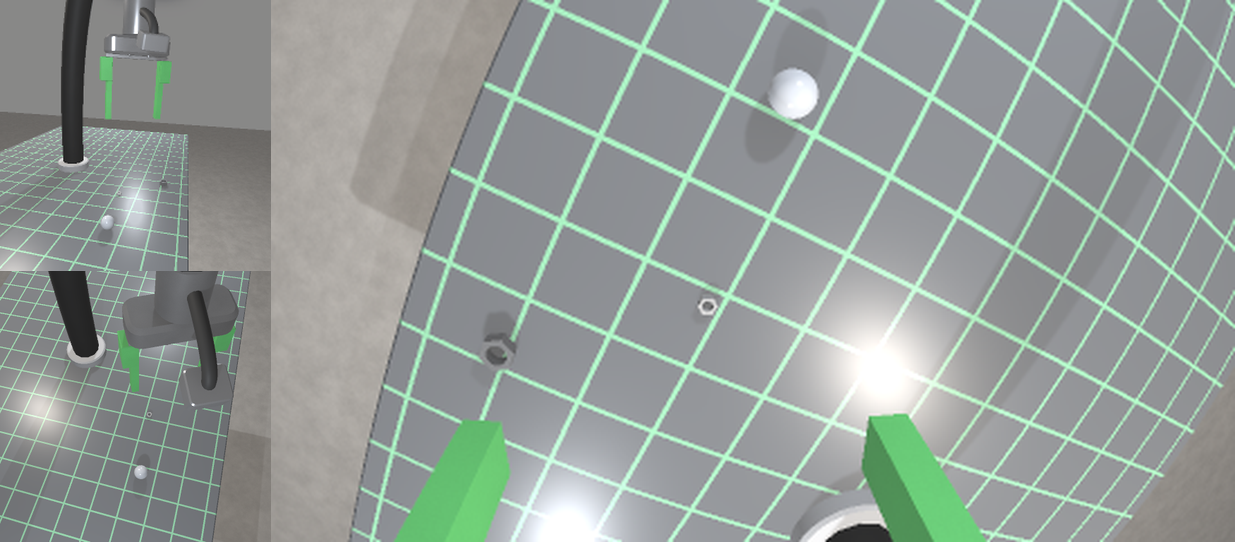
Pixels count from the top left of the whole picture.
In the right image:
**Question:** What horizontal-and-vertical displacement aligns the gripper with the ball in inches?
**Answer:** right by 2.1, up by 3.2

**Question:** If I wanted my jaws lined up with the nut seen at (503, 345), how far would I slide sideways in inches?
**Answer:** left by 4.1

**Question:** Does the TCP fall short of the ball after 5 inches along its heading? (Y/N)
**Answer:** Y.

